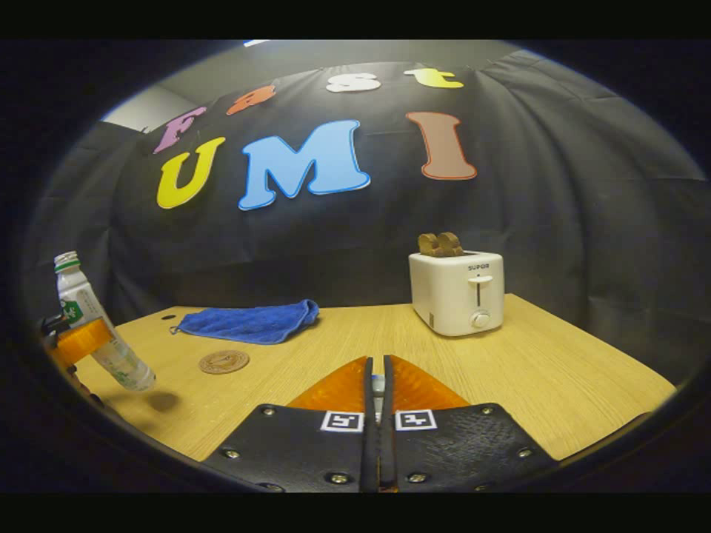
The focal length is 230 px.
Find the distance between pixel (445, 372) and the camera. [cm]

Roughly 22.9 cm.

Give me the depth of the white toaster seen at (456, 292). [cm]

Roughly 31.1 cm.

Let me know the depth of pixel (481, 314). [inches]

Roughly 12.0 in.

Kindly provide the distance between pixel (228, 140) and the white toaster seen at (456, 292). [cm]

Roughly 80.4 cm.

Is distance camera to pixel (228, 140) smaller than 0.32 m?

No.

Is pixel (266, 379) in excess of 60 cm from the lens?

No.

